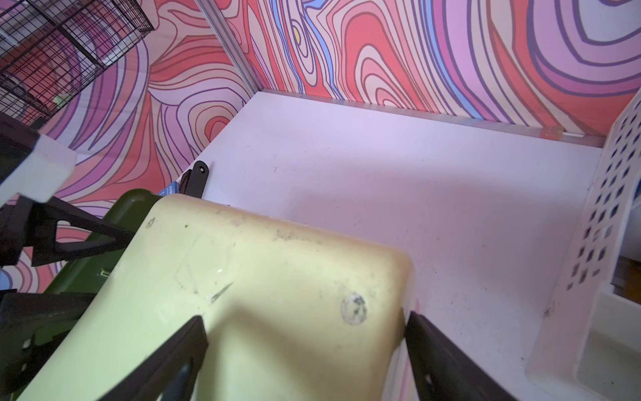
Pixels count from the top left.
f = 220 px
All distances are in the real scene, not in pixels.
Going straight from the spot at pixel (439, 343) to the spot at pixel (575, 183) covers 0.355 m.
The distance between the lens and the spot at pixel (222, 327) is 0.099 m.
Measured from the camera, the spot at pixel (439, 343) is 0.075 m away.
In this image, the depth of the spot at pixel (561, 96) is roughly 0.297 m.
